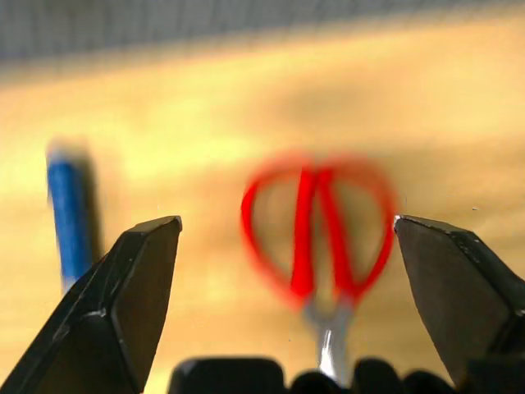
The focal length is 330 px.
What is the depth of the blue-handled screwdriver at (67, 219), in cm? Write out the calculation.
Real size ≈ 1.8 cm
Endpoints: (55, 221), (87, 217)
Size in pixels = sqrt((87 - 55)^2 + (221 - 217)^2) = 32 px
Distance = focal length * real size / size in pixels = 330 * 1.8 / 32 = 18.6 cm
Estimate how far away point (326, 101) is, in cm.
20.9
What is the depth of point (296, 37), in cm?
23.4
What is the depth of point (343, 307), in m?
0.167
